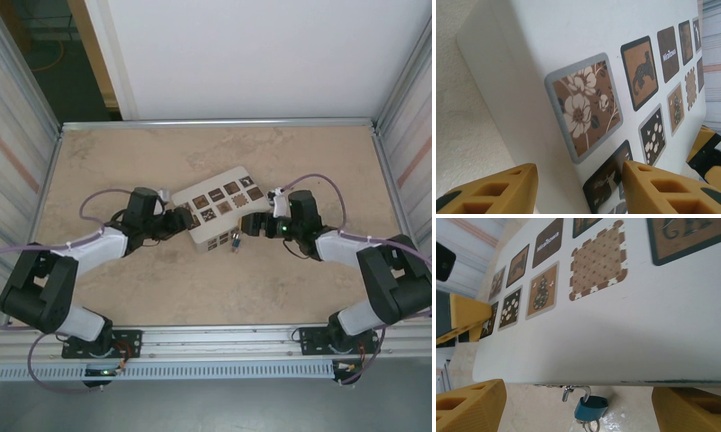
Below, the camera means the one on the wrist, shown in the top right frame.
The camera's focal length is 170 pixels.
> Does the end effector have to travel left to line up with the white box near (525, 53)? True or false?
True
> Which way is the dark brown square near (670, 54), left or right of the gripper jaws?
right
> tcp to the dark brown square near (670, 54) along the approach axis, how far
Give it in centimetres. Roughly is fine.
8
